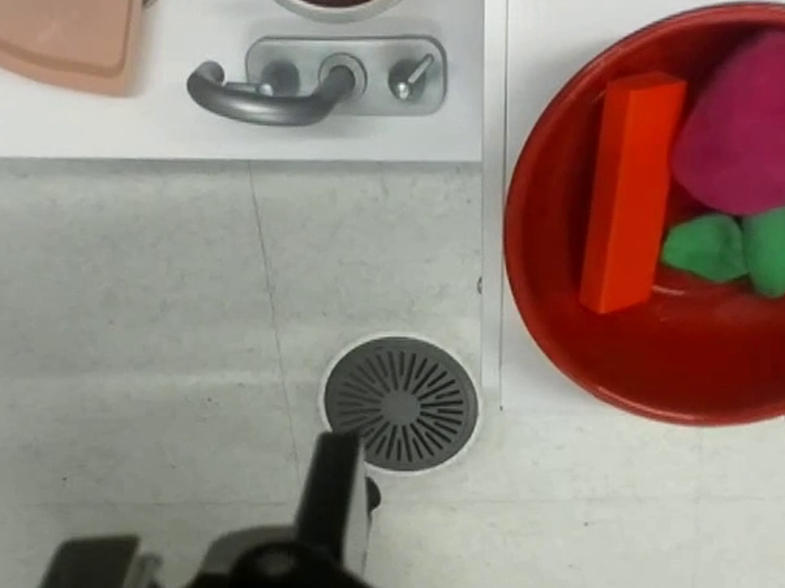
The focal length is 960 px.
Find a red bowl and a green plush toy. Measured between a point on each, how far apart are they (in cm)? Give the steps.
Red bowl: pixel (715, 355), depth ≈ 38.7 cm
Green plush toy: pixel (721, 248), depth ≈ 39.2 cm
Difference in the image plane ≈ 4.4 cm
Depth difference = 39.2 - 38.7 = 0.5 cm
Distance = sqrt(difference in the image plane^2 + depth difference^2) = sqrt(4.4^2 + 0.5^2) = 4.4 cm
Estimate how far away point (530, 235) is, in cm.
36.2
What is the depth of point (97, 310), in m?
1.368
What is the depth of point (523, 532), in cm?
145.6
